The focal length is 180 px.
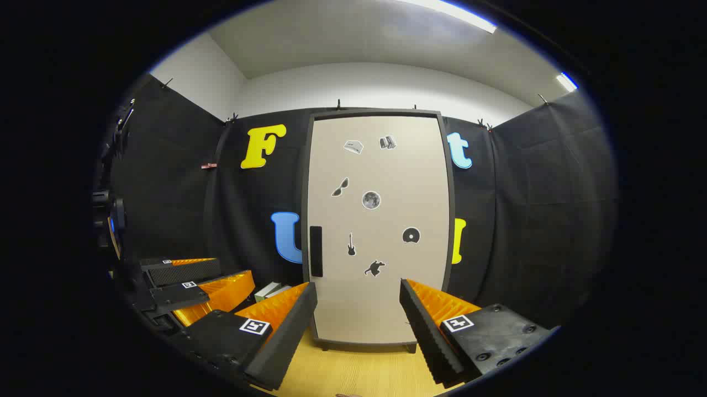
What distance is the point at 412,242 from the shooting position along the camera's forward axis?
0.365m

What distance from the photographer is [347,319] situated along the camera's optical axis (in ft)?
1.216

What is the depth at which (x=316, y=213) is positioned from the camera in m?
0.411

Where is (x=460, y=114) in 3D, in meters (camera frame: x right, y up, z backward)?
(0.660, 0.624, -0.821)

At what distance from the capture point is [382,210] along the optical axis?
0.385 m

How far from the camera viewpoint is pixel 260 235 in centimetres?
80.6

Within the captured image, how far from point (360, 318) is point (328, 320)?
88 mm

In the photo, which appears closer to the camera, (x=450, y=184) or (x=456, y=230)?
(x=450, y=184)

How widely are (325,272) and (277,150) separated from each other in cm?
74.5

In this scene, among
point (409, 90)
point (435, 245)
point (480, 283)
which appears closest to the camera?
point (435, 245)

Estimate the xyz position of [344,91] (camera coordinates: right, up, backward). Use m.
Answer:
(-0.065, 0.801, -0.916)

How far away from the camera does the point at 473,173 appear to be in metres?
0.756

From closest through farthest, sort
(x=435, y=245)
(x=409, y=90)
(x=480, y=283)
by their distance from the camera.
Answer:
(x=435, y=245) < (x=480, y=283) < (x=409, y=90)

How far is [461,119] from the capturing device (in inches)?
31.86

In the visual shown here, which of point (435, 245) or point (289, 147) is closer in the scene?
point (435, 245)

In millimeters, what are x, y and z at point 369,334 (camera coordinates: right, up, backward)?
(42, -413, -358)

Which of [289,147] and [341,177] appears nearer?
[341,177]

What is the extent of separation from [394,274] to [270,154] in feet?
2.791

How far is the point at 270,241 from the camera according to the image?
0.806m

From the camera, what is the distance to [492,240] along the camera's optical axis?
71.9cm

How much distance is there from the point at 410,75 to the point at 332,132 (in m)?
1.062

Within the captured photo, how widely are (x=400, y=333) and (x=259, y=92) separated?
1.725m

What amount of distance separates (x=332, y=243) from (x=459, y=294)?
2.730ft
